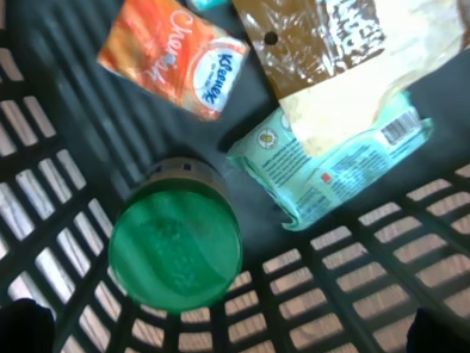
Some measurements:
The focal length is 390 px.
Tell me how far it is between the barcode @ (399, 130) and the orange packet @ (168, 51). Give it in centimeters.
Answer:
about 14.4 centimetres
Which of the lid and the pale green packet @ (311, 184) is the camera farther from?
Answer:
the pale green packet
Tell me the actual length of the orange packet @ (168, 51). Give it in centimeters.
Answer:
about 6.8 centimetres
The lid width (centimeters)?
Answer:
about 5.7 centimetres
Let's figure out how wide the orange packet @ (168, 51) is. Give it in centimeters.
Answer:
about 4.5 centimetres
